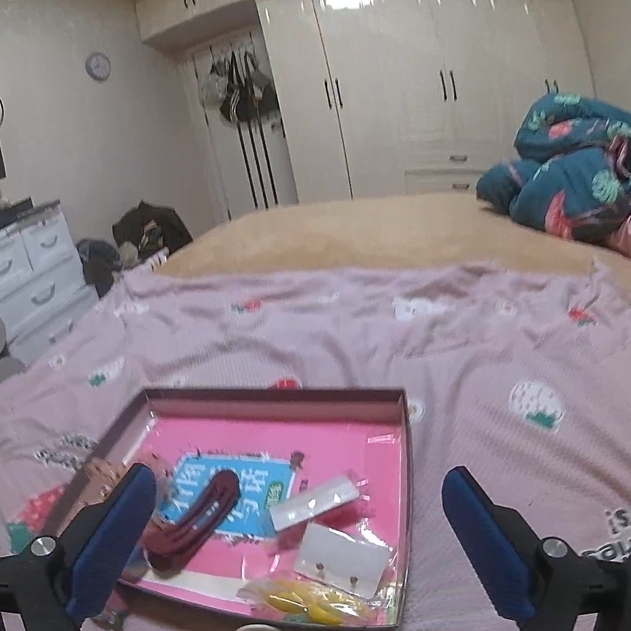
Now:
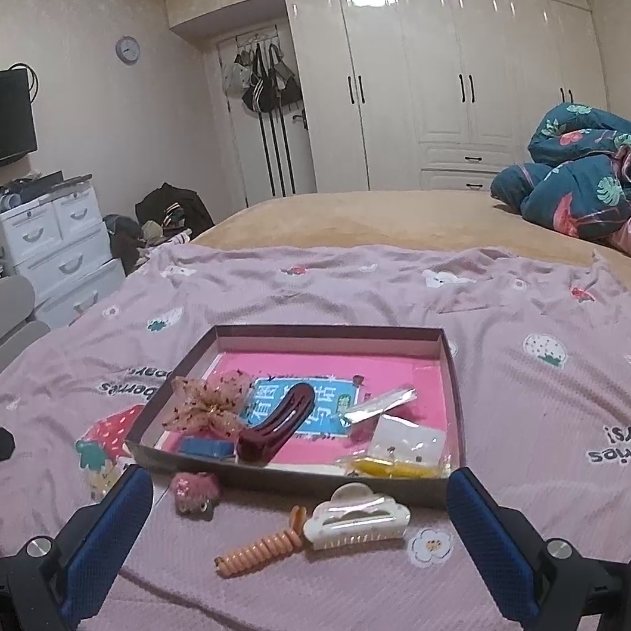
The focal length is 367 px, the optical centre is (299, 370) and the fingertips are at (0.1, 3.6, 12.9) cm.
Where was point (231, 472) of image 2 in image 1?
[133, 588]
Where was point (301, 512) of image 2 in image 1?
out of view
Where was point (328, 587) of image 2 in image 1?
out of view
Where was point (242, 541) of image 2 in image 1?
out of view
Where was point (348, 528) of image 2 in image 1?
out of view
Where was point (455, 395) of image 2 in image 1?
[408, 495]
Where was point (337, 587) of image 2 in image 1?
out of view
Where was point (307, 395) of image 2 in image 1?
[230, 487]
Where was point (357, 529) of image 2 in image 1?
out of view
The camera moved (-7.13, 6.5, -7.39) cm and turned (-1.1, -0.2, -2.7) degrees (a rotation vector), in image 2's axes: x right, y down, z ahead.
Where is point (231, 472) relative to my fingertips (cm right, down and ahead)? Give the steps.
Match in image 1: (133, 588)
Lens distortion: too large to triangulate
Depth ≈ 28.9 cm
Right of the camera ≈ -5.5 cm
Down from the camera ≈ 8.4 cm
From the fingertips = (right, down, depth) − fingertips = (-5.5, 8.4, 28.9) − (0.1, 3.6, 12.9) = (-5.6, 4.8, 16.0) cm
Between the fingers? no
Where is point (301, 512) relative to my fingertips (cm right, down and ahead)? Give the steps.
Match in image 1: out of view, so can't triangulate
Depth ≈ 25.8 cm
Right of the camera ≈ 0.2 cm
Down from the camera ≈ 10.6 cm
From the fingertips = (right, down, depth) − fingertips = (0.2, 10.6, 25.8) − (0.1, 3.6, 12.9) = (0.1, 7.0, 12.9) cm
Between the fingers? no
